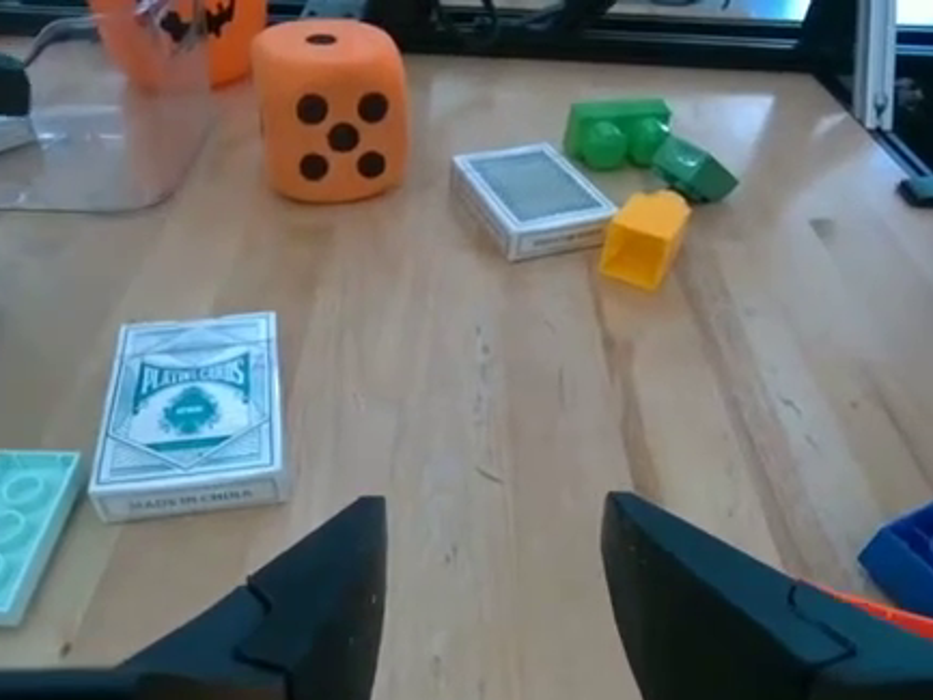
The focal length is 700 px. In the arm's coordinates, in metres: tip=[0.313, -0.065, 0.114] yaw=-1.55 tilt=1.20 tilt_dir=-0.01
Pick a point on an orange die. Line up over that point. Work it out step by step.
Orange die: pixel (330, 113)
Spot straight below the gripper: below the picture
Gap right in the picture ≈ -0.058 m
Gap up in the picture ≈ 0.308 m
Picture right, in the arm's axes = (cos(yaw), sin(yaw)) = (cos(-1.55), sin(-1.55)) = (0.021, -1.000)
Picture up, in the arm's axes = (-sin(yaw), cos(yaw)) = (1.000, 0.021)
Move = gap right × picture right + gap up × picture up = -0.058 × (0.021, -1.000) + 0.308 × (1.000, 0.021) = (0.307, 0.064) m
New position = tip + move = (0.313, -0.065) + (0.307, 0.064) = (0.620, -0.001) m
Length of the move = √(0.307² + 0.064²) = 0.314 m
Lined up to begin with (within 0.02 m)? 0.314 ≥ 0.02, so no
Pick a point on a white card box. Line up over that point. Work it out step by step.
White card box: pixel (186, 414)
Spot straight below the gripper: below the picture
Gap right in the picture ≈ -0.094 m
Gap up in the picture ≈ 0.121 m
Picture right, in the arm's axes = (cos(yaw), sin(yaw)) = (cos(-1.55), sin(-1.55)) = (0.021, -1.000)
Picture up, in the arm's axes = (-sin(yaw), cos(yaw)) = (1.000, 0.021)
Move = gap right × picture right + gap up × picture up = -0.094 × (0.021, -1.000) + 0.121 × (1.000, 0.021) = (0.119, 0.097) m
New position = tip + move = (0.313, -0.065) + (0.119, 0.097) = (0.432, 0.032) m
Length of the move = √(0.119² + 0.097²) = 0.154 m
Lined up to begin with (within 0.02 m)? 0.154 ≥ 0.02, so no
